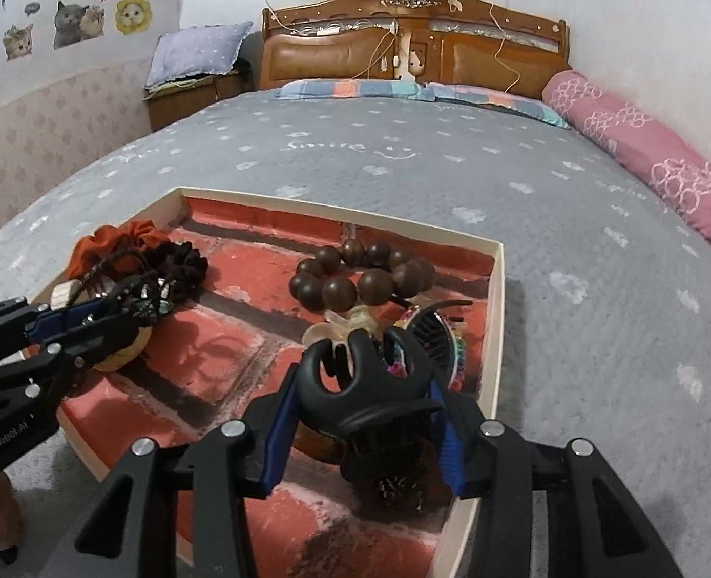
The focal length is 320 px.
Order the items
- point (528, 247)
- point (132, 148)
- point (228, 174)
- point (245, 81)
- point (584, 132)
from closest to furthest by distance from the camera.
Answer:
point (528, 247)
point (228, 174)
point (132, 148)
point (584, 132)
point (245, 81)

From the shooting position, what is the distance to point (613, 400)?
135mm

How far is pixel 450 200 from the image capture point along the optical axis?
339 millimetres

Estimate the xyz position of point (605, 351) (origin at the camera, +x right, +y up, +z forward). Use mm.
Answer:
(172, -44, 164)

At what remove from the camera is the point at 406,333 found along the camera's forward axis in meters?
0.119

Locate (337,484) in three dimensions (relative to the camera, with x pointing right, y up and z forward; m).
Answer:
(-0.008, -0.086, 0.120)

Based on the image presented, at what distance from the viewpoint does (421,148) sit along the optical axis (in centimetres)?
51.6

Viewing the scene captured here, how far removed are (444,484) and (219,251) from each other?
9.46 inches

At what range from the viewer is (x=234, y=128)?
0.719m

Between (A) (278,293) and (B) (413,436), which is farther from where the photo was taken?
(A) (278,293)

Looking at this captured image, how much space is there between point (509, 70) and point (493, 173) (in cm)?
134.7

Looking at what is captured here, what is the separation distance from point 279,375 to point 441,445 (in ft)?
0.347

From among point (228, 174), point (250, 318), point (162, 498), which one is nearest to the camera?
point (162, 498)

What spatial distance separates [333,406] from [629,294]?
281 mm

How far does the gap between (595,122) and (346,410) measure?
127.2 centimetres

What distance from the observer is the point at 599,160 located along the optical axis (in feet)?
2.011

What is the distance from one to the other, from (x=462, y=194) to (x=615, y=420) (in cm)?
29.7

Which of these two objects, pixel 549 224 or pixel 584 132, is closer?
pixel 549 224

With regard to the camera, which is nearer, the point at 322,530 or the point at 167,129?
the point at 322,530

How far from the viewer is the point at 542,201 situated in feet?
1.148

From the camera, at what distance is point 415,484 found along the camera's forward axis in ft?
0.387

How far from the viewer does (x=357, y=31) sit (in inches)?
50.95

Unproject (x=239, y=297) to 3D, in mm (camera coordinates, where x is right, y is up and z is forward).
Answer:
(-82, -6, 212)
